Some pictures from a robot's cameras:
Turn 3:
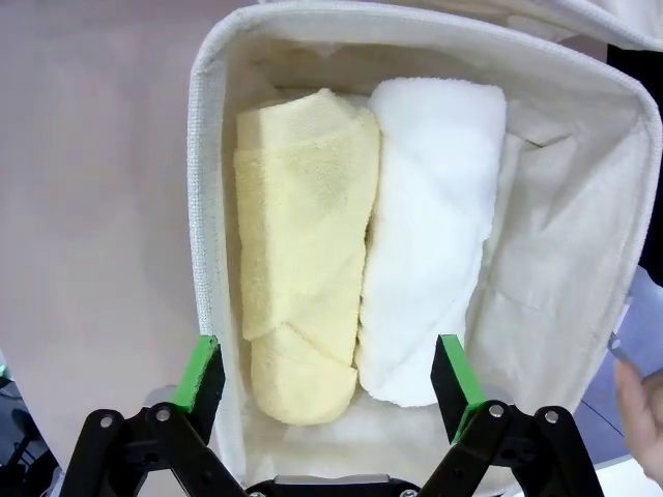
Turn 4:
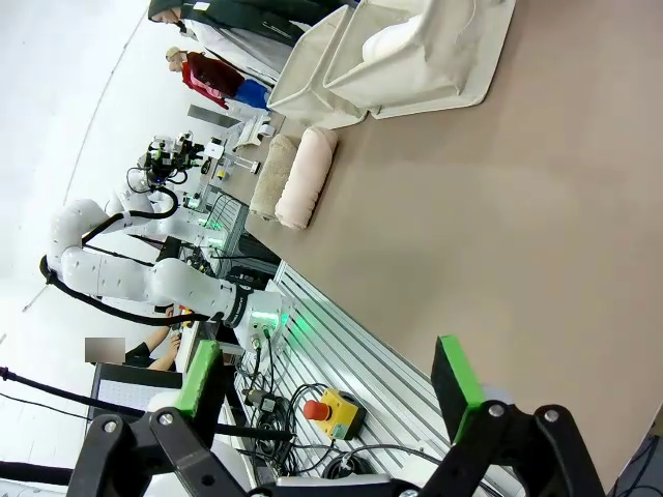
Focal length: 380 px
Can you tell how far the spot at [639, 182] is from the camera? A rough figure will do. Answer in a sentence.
From the viewpoint of this photo, the spot at [639, 182] is 9 inches away.
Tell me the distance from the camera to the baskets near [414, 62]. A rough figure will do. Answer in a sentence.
Looking through the camera, the baskets near [414, 62] are about 16 inches away.
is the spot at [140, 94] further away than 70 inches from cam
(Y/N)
Y.
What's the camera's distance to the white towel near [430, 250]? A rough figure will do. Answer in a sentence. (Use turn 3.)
The picture puts the white towel near [430, 250] at a depth of 8 inches.
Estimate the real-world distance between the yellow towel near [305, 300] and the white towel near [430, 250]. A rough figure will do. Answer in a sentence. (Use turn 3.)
The white towel near [430, 250] lies at a distance from the yellow towel near [305, 300] of about 3 inches.
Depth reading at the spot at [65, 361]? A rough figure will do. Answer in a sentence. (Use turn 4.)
The range from the camera to the spot at [65, 361] is 133 inches.
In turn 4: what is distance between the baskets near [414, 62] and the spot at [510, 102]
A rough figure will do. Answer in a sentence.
The actual distance between the baskets near [414, 62] and the spot at [510, 102] is close to 5 inches.
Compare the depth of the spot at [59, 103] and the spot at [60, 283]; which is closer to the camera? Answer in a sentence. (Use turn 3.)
Of the spot at [59, 103] and the spot at [60, 283], the one in front from the camera's view is the spot at [59, 103].
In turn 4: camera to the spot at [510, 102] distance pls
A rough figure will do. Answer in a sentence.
The picture puts the spot at [510, 102] at a depth of 16 inches.
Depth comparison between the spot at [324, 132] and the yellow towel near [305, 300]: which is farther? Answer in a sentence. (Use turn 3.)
Of the spot at [324, 132] and the yellow towel near [305, 300], the one with the larger depth is the yellow towel near [305, 300].
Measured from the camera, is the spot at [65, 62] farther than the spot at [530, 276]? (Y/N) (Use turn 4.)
Y.
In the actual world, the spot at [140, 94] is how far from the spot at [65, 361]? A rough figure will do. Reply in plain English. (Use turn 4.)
Straight-line distance, the spot at [140, 94] to the spot at [65, 361]: 134 inches.
